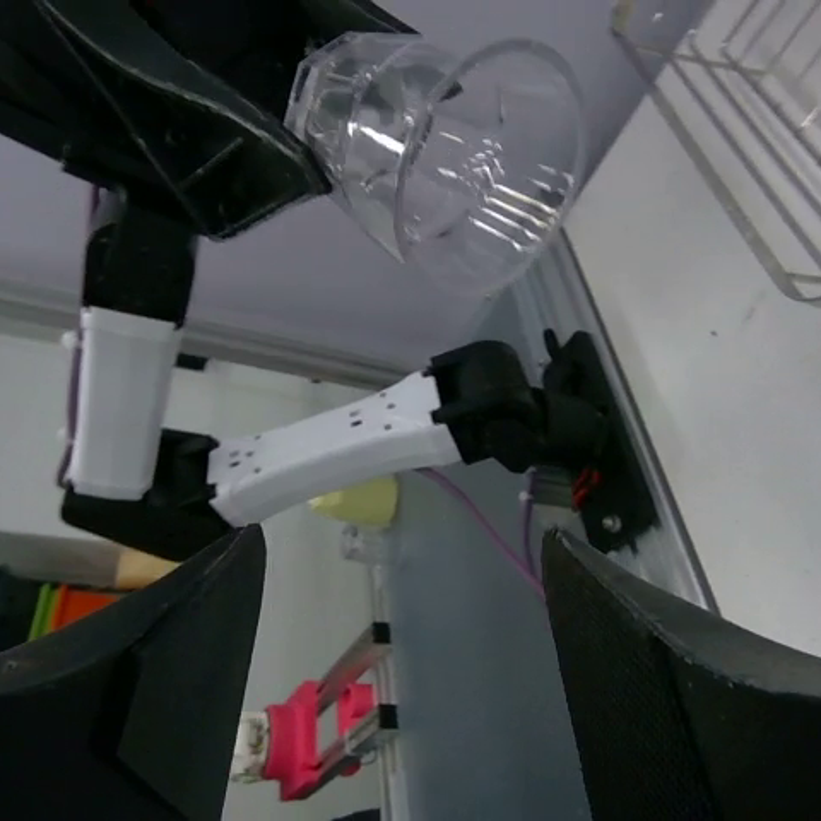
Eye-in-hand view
Q: does the rack @ (801, 103) fall within 80 centimetres of gripper tips
A. Yes B. No
A: A
